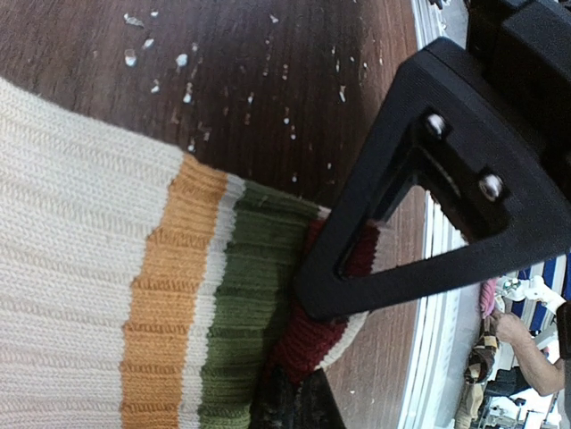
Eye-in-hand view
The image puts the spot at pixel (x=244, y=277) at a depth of 83 millimeters.
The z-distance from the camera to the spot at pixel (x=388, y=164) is 76 millimeters.
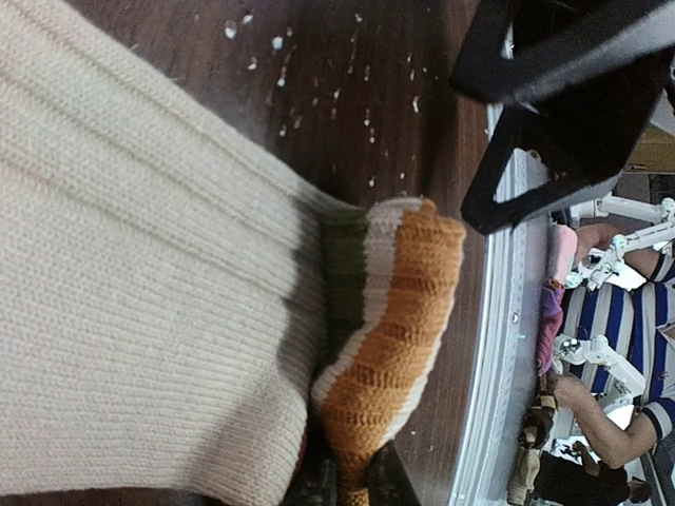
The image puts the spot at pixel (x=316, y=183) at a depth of 94 millimeters.
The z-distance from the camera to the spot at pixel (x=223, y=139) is 65 millimeters.
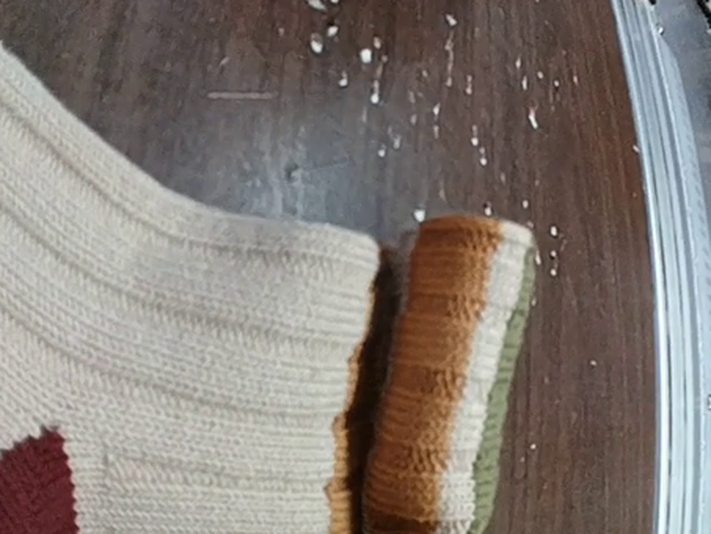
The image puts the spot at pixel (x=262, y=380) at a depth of 78 millimeters.
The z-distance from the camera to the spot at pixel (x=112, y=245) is 71 millimeters.
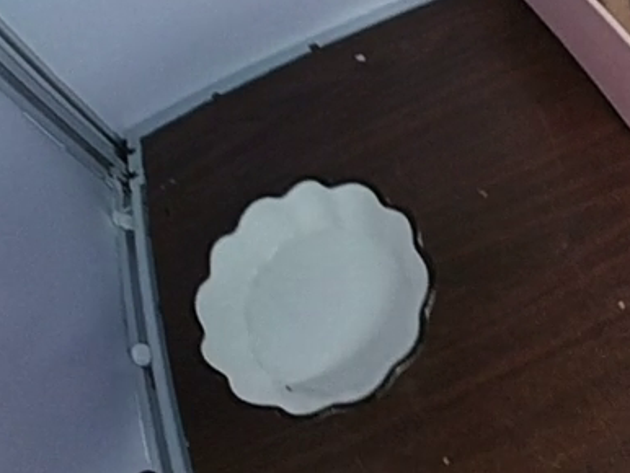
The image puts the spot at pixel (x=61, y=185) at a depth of 433 millimeters.
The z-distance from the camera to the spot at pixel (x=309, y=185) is 326 millimeters.
